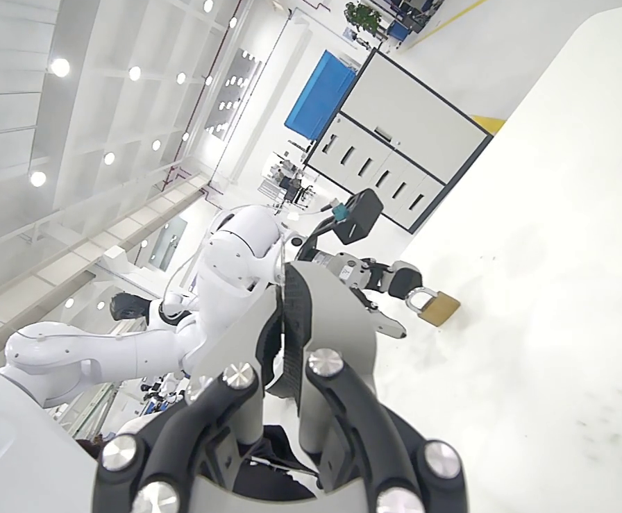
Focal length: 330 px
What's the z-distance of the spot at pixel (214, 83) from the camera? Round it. That's 6.0 m.
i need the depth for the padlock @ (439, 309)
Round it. Its depth is about 0.4 m.
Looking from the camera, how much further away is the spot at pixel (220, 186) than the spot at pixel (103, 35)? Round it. The spot at pixel (220, 186) is 2.5 m farther back.
